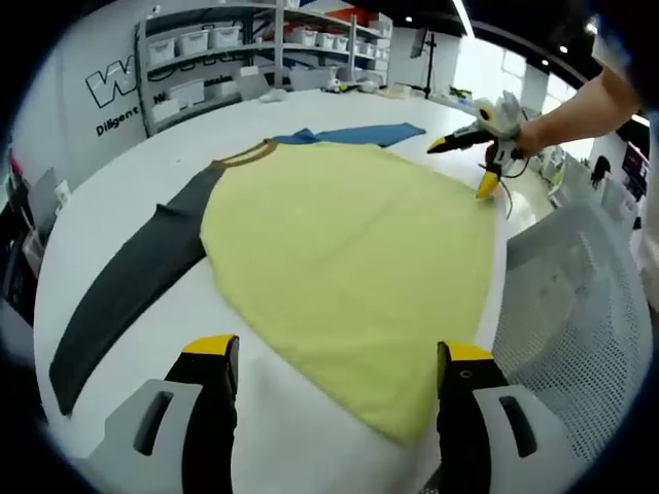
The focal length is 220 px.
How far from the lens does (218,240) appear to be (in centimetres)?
20.4

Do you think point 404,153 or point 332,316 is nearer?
point 332,316

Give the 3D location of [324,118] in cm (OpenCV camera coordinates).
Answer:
(-2.6, -36.8, 55.6)

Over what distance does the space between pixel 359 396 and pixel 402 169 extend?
0.329 metres

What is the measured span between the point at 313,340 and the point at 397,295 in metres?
0.078

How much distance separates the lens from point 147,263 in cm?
17.6

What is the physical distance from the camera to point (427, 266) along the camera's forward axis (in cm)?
19.8

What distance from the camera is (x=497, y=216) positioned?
26.9 centimetres

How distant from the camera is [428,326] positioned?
155mm

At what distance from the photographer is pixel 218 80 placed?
1.812m

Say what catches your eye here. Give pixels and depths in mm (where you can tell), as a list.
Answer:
- yellow shirt [350, 258]: 199 mm
- grey sleeve [130, 284]
- collar [247, 154]: 351 mm
- white desk [124, 196]

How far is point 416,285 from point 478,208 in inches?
7.76

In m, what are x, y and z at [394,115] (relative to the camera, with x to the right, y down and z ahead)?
(0.220, -0.471, 0.668)

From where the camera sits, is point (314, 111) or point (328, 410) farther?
point (314, 111)

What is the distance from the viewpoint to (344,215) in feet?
0.793

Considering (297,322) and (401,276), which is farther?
(401,276)

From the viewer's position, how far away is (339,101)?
0.823 metres

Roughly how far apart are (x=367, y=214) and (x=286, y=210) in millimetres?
91
